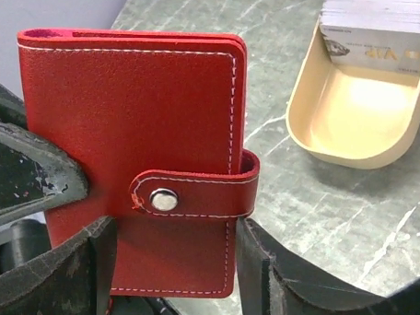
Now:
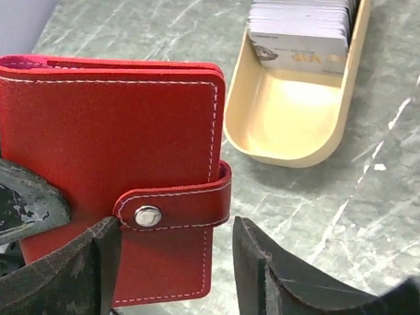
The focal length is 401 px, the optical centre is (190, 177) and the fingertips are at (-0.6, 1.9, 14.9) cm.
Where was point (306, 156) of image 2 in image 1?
[371, 156]
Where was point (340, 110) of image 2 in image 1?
[414, 111]
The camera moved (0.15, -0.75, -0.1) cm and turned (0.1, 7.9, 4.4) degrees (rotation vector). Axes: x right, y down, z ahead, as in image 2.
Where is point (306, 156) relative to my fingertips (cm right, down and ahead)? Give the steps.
In image 1: (371, 156)
Lens distortion: small
Corrected for the turn = (371, 156) rotated by (-0.1, -7.9, -4.4) degrees = (306, 147)
Shift in y = 147 - 156 = -9 px, too small to triangulate
Depth by eye ≈ 32.3 cm
Right of the camera = (x - centre x) · depth / focal length = (306 - 190) · 32.3 / 401 = 9.3 cm
Down from the camera = (y - centre y) · depth / focal length = (156 - 177) · 32.3 / 401 = -1.7 cm
From the fingertips = (right, down, depth) - fingertips = (9.3, -1.7, 32.3) - (-0.6, 1.9, 14.9) = (9.9, -3.6, 17.4) cm
Between the fingers? no
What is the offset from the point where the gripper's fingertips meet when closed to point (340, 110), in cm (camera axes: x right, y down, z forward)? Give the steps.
In image 1: (414, 111)
Lens distortion: small
Corrected for the turn = (414, 111) rotated by (-0.1, -7.9, -4.4) degrees = (341, 102)
Shift in y = 102 - 110 = -8 px, too small to triangulate
Depth by eye ≈ 31.8 cm
Right of the camera = (x - centre x) · depth / focal length = (340 - 190) · 31.8 / 401 = 11.9 cm
Down from the camera = (y - centre y) · depth / focal length = (110 - 177) · 31.8 / 401 = -5.3 cm
From the fingertips = (right, down, depth) - fingertips = (11.9, -5.3, 31.8) - (-0.6, 1.9, 14.9) = (12.5, -7.2, 16.9) cm
Between the fingers? no
